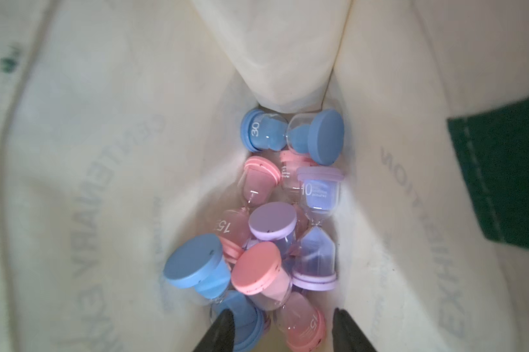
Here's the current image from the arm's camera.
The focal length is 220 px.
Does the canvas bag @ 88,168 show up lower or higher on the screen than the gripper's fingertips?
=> higher
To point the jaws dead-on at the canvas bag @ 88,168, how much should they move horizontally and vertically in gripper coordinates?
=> 0.088 m left, 0.056 m up
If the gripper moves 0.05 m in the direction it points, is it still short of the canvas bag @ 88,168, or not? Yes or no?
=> no
